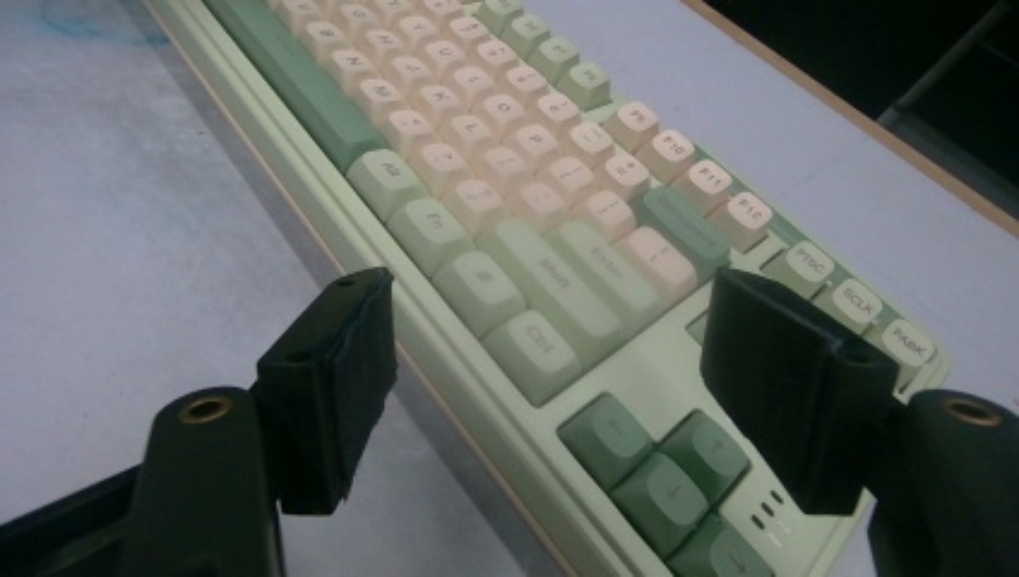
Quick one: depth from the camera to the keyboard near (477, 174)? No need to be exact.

About 7 inches

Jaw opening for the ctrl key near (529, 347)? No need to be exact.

About 1 inch

